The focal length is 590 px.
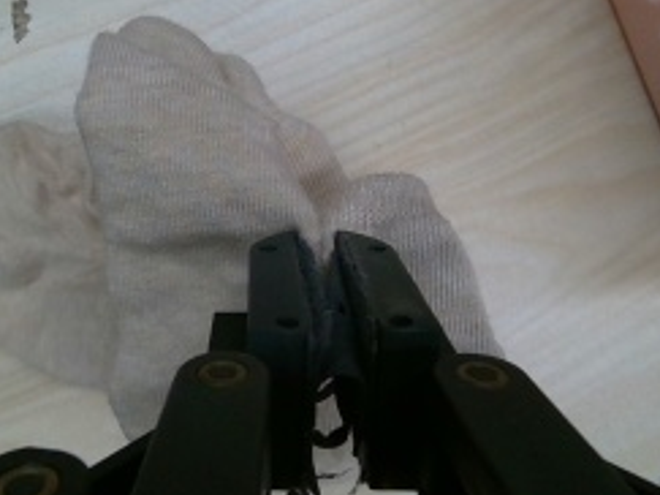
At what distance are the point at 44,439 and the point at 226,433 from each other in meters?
0.15

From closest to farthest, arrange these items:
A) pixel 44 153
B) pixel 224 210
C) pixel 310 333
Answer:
1. pixel 310 333
2. pixel 224 210
3. pixel 44 153

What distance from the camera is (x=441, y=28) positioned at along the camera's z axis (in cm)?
20.1

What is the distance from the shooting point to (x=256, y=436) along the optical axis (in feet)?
0.20

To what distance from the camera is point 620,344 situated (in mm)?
212

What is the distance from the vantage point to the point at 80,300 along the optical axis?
0.567ft

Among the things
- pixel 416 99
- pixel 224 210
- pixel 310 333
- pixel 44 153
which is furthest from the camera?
pixel 416 99

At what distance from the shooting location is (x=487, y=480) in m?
0.06

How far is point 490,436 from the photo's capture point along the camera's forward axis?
2.55 inches

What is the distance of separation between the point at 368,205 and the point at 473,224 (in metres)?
0.08

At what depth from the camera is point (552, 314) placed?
20.8 centimetres

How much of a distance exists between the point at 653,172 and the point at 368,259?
0.505ft

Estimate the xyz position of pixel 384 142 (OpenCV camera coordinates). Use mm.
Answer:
(17, -34, 198)

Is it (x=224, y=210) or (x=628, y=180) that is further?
(x=628, y=180)

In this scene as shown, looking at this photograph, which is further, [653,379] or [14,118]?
[653,379]

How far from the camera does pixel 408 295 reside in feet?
0.30

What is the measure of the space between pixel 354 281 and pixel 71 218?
10.8cm

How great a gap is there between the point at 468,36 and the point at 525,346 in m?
0.11

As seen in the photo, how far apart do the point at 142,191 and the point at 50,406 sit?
106 mm

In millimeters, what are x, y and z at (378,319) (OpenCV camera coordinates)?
(6, 10, 83)

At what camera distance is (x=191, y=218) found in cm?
11.5

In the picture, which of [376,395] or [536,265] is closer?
[376,395]

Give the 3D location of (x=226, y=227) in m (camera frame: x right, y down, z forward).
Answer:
(-0.021, -0.004, 0.115)
